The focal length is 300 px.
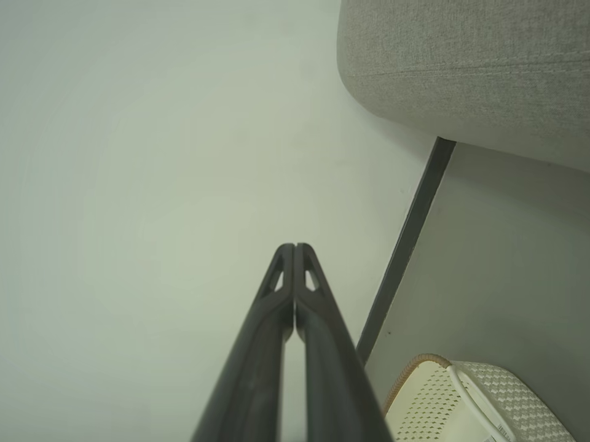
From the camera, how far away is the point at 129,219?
546 mm

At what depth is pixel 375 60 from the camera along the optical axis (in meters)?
0.32

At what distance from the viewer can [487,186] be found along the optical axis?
1.749 ft

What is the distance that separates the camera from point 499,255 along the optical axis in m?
0.49

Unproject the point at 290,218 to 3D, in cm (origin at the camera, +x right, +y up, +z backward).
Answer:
(-0.9, 0.4, -60.9)

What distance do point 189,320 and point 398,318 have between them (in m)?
0.49

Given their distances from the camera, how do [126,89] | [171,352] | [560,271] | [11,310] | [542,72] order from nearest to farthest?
[542,72] → [560,271] → [126,89] → [11,310] → [171,352]

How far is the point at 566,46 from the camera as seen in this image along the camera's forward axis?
13.4 cm

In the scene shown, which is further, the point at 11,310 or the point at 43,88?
the point at 11,310

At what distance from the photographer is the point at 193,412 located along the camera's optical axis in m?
0.76

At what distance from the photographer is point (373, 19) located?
11.93 inches

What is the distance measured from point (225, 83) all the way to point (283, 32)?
0.12 meters

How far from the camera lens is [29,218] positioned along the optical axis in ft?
1.67

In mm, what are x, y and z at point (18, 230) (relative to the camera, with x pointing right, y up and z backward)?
(-469, -16, -511)

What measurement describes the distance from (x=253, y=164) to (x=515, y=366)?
548mm

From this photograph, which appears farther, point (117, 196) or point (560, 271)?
point (117, 196)

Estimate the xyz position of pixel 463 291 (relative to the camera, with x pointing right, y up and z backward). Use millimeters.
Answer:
(321, -135, -547)

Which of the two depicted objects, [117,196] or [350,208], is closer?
[117,196]

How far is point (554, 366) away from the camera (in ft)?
1.24

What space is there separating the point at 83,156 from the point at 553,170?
0.72 metres

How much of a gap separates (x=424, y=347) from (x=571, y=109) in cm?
57.9

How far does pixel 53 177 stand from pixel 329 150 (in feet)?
1.52

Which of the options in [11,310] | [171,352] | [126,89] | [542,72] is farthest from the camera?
[171,352]
